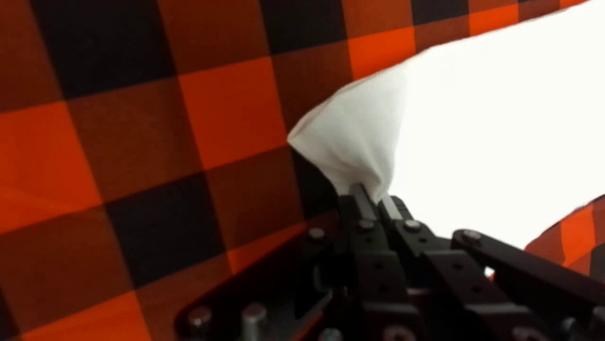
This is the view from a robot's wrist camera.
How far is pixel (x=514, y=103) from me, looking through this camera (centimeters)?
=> 20.6 cm
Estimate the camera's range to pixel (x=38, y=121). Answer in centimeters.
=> 12.1 cm
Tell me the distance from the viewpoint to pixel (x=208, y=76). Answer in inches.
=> 5.6 in
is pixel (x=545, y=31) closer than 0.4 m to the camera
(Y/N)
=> Y
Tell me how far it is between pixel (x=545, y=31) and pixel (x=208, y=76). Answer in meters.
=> 0.200 m
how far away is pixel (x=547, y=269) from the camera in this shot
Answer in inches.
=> 4.1 in
